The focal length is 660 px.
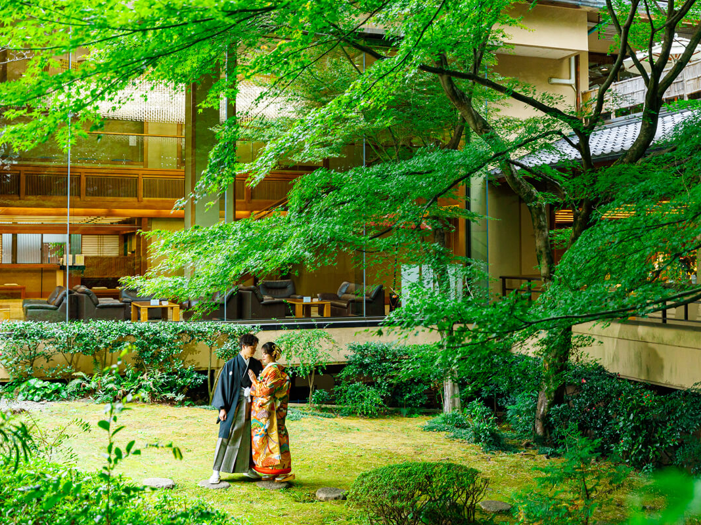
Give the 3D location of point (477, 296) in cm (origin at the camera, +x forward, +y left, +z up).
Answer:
(760, -149, -40)

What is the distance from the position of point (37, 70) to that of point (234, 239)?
3544 mm

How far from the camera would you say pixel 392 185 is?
7933 mm

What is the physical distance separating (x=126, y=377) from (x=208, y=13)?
8.03 meters

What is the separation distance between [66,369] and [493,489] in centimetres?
694

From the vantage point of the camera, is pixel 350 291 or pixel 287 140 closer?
pixel 287 140

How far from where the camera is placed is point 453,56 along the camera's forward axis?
1102 centimetres

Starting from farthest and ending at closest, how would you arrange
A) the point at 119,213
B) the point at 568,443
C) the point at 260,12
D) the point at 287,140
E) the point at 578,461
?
1. the point at 119,213
2. the point at 568,443
3. the point at 287,140
4. the point at 578,461
5. the point at 260,12

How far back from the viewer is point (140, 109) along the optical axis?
12.5m

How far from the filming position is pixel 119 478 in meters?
3.58

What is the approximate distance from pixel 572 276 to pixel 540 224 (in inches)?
141

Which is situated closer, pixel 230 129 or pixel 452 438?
pixel 230 129

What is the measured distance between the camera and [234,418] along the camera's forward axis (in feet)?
22.4

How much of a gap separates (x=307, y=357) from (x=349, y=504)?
556cm

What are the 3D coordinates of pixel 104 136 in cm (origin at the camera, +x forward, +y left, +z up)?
(1221, 443, 229)

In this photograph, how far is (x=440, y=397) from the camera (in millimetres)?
13103

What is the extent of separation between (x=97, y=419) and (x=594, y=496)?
636cm

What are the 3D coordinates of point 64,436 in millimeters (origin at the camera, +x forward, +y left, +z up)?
(6335, 2673, -1626)

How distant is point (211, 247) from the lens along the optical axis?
7.85m

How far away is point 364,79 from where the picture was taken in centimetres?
603

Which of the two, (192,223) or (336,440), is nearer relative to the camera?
(336,440)

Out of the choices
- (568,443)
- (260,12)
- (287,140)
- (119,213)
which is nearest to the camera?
(260,12)

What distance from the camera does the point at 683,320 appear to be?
30.1 ft
